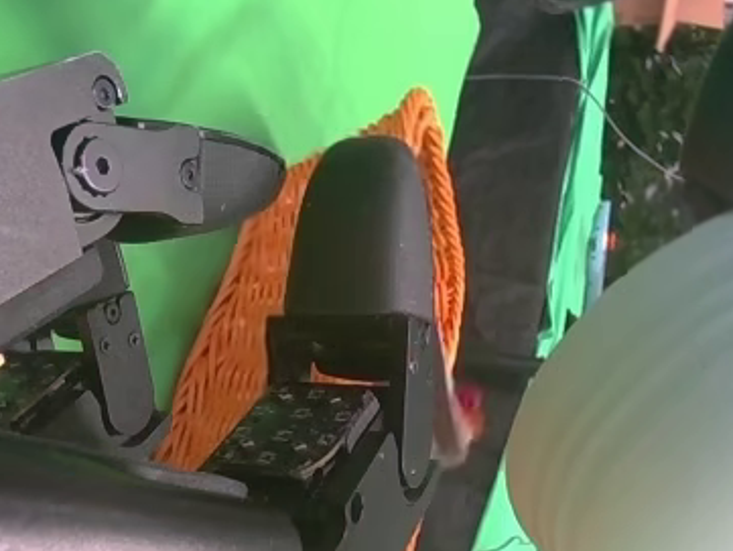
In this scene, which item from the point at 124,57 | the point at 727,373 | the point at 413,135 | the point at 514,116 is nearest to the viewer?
the point at 727,373

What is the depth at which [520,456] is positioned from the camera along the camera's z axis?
0.932 ft

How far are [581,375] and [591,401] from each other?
0.037 feet

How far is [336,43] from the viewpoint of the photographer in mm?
495

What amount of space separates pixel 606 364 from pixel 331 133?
28.6cm

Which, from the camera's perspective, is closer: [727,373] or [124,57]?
[727,373]

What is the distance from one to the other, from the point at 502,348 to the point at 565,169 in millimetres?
266

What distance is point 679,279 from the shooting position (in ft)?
0.83

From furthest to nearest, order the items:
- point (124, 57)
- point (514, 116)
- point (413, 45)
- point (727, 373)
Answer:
point (514, 116) > point (413, 45) > point (124, 57) > point (727, 373)

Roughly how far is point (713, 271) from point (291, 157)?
9.95 inches

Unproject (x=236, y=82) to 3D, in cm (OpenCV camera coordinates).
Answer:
(-6.2, -9.0, 37.7)

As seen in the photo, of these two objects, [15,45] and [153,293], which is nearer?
[15,45]

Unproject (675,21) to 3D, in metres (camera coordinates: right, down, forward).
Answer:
(0.822, -0.676, 2.229)

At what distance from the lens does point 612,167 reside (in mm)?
4131

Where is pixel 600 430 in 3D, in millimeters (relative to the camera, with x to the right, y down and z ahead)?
(72, 48, 248)

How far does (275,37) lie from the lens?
41.4cm

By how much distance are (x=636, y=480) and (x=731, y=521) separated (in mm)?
28

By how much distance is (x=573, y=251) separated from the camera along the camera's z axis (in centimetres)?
121.2

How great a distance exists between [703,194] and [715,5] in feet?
7.40

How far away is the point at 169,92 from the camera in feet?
1.06

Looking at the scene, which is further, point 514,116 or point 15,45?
point 514,116

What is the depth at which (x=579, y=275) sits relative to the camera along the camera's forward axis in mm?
1458

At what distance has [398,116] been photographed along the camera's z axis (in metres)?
0.36
